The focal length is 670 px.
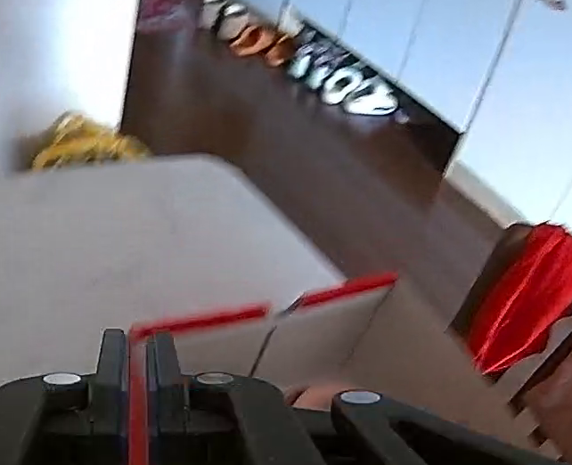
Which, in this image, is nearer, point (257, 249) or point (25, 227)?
point (25, 227)

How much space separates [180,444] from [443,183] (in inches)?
89.42

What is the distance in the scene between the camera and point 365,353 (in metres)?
0.515

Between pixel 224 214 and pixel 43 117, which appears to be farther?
pixel 43 117

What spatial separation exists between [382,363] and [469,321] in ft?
1.114

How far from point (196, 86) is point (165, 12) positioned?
63.0 centimetres

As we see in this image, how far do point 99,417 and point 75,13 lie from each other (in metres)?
1.319

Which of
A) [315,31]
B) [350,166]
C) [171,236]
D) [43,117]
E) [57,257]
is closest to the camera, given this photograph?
[57,257]

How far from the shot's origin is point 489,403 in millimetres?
425

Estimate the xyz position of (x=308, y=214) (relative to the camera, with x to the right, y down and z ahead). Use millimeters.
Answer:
(67, -52, 1949)

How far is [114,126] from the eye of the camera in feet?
4.981

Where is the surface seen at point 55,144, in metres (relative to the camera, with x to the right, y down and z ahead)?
(-0.502, -0.192, 1.388)

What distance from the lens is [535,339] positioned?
0.760 metres

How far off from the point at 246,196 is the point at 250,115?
1.658 m

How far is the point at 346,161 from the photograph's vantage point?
223.5 cm

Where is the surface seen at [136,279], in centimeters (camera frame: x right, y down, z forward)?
(-12.5, 4.0, 55.0)

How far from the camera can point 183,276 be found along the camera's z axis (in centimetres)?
56.9

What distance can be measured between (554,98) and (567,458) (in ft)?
4.611

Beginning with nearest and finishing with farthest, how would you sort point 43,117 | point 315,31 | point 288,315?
point 288,315
point 43,117
point 315,31

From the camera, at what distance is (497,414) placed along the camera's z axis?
41.9 cm

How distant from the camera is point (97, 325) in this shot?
1.640 feet

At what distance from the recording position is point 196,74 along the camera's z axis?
7.967ft

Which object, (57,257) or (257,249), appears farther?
(257,249)
